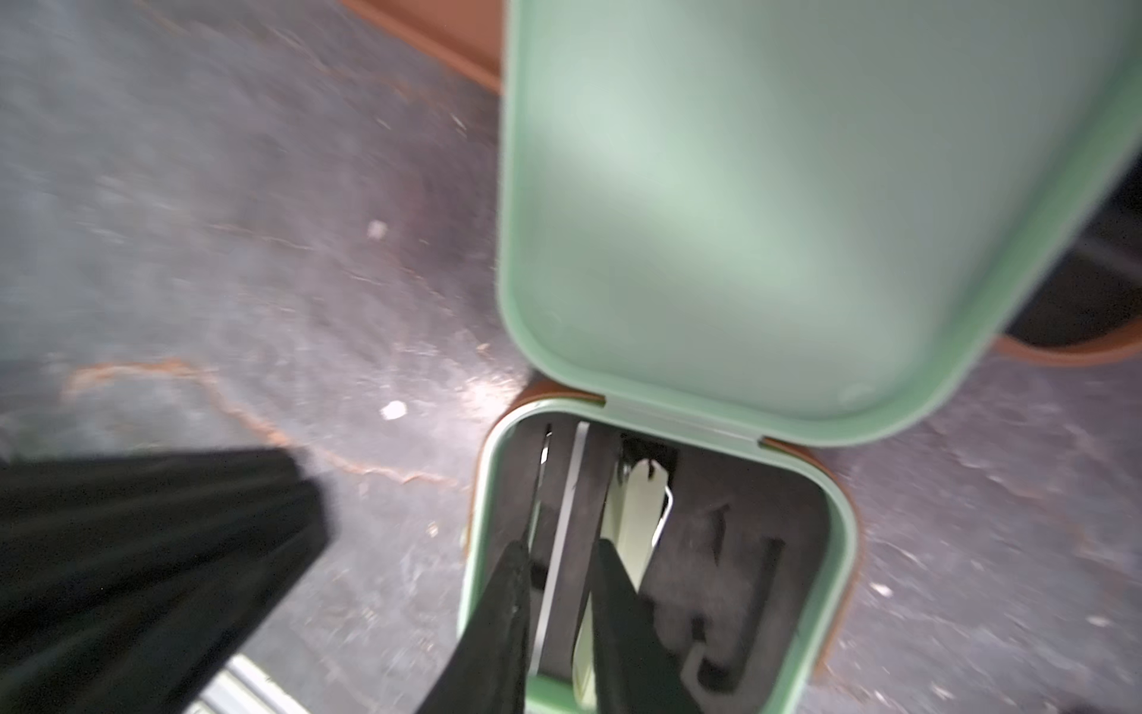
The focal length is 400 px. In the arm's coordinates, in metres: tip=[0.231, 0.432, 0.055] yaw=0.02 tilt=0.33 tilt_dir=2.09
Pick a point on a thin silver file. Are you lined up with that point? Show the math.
Thin silver file: at (571, 488)
Spot straight below the gripper: (584, 487)
Error right in the image ≈ -0.004 m
Error up in the image ≈ -0.001 m
Image right, in the arm's axes = (cos(yaw), sin(yaw)) = (cos(0.02), sin(0.02)) = (1.000, 0.020)
Image up, in the arm's axes = (-sin(yaw), cos(yaw)) = (-0.020, 1.000)
Move = error right × image right + error up × image up = -0.004 × (1.000, 0.020) + (-0.001) × (-0.020, 1.000) = (-0.004, -0.001) m
New position = tip + move = (0.231, 0.432) + (-0.004, -0.001) = (0.227, 0.431) m
Length of the move = √((-0.004)² + (-0.001)²) = 0.004 m
Lined up (within 0.02 m)? 0.004 < 0.02, so yes
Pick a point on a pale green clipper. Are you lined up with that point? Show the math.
Pale green clipper: at (637, 513)
Spot straight below the gripper: (584, 487)
Error right in the image ≈ 0.018 m
Error up in the image ≈ -0.002 m
Image right, in the arm's axes = (cos(yaw), sin(yaw)) = (cos(0.02), sin(0.02)) = (1.000, 0.020)
Image up, in the arm's axes = (-sin(yaw), cos(yaw)) = (-0.020, 1.000)
Move = error right × image right + error up × image up = 0.018 × (1.000, 0.020) + (-0.002) × (-0.020, 1.000) = (0.018, -0.002) m
New position = tip + move = (0.231, 0.432) + (0.018, -0.002) = (0.249, 0.430) m
Length of the move = √(0.018² + (-0.002)²) = 0.018 m
Lined up (within 0.02 m)? 0.018 < 0.02, so yes
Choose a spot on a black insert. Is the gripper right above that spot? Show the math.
Black insert: at (729, 525)
Spot straight below the gripper: (584, 487)
Error right in the image ≈ 0.047 m
Error up in the image ≈ -0.008 m
Image right, in the arm's axes = (cos(yaw), sin(yaw)) = (cos(0.02), sin(0.02)) = (1.000, 0.020)
Image up, in the arm's axes = (-sin(yaw), cos(yaw)) = (-0.020, 1.000)
Move = error right × image right + error up × image up = 0.047 × (1.000, 0.020) + (-0.008) × (-0.020, 1.000) = (0.047, -0.007) m
New position = tip + move = (0.231, 0.432) + (0.047, -0.007) = (0.278, 0.425) m
Length of the move = √(0.047² + (-0.007)²) = 0.048 m
Lined up (within 0.02 m)? 0.048 ≥ 0.02, so no
